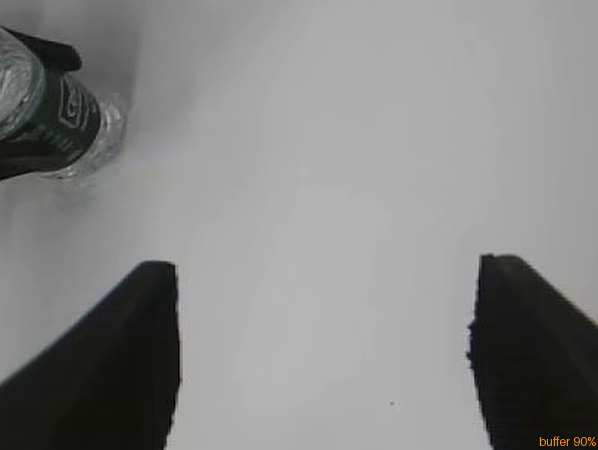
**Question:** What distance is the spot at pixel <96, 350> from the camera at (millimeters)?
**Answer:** roughly 91 mm

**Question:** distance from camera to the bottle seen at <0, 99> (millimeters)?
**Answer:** roughly 353 mm

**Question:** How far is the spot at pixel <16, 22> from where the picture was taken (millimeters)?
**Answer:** roughly 492 mm

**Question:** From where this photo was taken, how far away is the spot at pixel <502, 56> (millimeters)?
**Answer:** roughly 392 mm

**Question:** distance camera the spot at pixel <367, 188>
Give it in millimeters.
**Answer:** roughly 396 mm

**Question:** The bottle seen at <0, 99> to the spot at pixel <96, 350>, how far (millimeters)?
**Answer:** roughly 297 mm

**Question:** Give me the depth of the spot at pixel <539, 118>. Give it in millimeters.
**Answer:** roughly 378 mm

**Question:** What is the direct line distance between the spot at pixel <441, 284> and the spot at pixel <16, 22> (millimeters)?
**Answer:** roughly 334 mm

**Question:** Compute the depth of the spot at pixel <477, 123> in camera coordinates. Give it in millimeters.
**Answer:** roughly 388 mm

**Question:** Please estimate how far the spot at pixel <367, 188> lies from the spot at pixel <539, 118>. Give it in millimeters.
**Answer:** roughly 100 mm

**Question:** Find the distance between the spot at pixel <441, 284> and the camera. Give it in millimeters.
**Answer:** roughly 373 mm

